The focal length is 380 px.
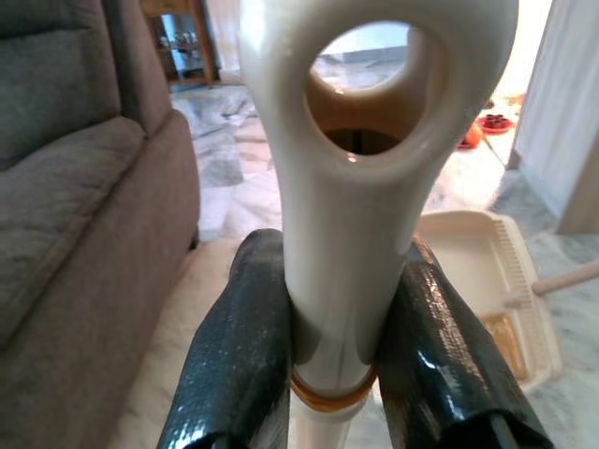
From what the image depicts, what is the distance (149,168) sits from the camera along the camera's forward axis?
2.821ft

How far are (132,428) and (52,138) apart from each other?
654 millimetres

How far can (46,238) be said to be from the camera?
554mm

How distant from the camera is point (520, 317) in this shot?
53.1cm

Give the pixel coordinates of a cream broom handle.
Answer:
[355, 187]

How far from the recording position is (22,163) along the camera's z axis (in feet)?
2.545

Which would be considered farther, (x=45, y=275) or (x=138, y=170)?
(x=138, y=170)

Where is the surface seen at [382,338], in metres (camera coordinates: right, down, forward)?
(0.016, 0.023, 0.077)

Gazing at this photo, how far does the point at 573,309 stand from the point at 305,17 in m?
1.135

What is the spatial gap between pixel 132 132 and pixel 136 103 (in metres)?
0.084

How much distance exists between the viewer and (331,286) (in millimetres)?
64

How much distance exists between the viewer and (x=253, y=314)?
0.063 meters

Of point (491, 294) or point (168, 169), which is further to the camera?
point (168, 169)

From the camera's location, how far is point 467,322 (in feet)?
0.201

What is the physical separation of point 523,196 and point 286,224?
4.811 feet

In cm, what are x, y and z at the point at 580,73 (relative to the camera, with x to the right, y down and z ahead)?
(73.7, -40.2, 101.3)

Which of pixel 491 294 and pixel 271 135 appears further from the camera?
pixel 491 294

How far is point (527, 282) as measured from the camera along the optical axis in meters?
0.538
